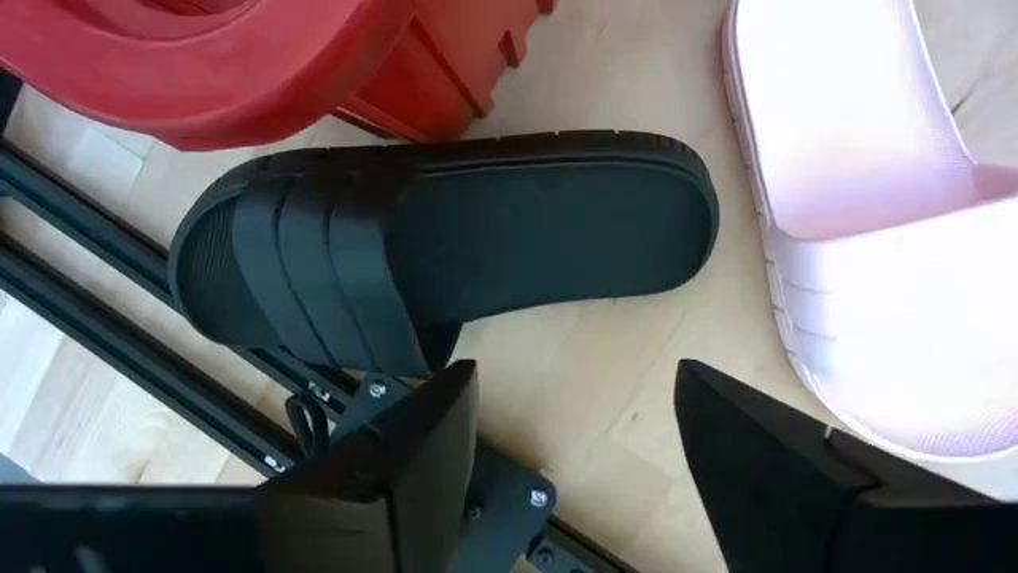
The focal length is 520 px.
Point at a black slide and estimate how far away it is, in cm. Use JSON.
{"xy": [355, 247], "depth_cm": 19.3}
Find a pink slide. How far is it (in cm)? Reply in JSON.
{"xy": [812, 112], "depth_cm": 23.3}
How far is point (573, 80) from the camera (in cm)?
27.0
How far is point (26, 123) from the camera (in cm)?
31.4
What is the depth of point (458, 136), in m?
0.28
